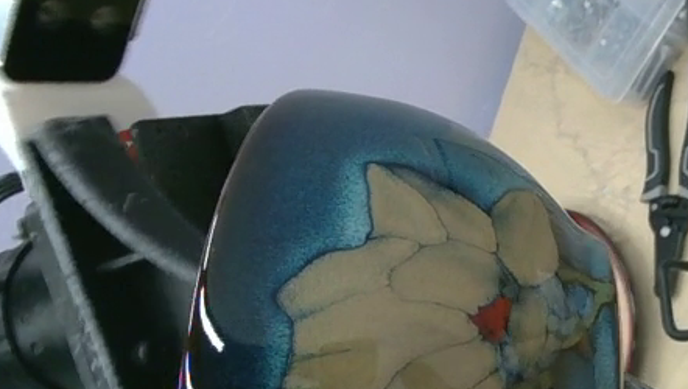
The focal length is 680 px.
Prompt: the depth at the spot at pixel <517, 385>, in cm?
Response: The camera is 10.4 cm from the spot at pixel <517, 385>.

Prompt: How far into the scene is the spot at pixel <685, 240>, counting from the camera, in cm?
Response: 46.7 cm, roughly.

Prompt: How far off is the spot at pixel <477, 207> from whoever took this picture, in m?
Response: Estimated at 0.112 m.

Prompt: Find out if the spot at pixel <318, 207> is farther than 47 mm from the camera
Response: yes

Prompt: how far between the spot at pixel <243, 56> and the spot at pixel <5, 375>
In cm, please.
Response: My estimate is 45.4 cm.

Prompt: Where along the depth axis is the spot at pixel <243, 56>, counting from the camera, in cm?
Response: 64.1 cm, roughly.

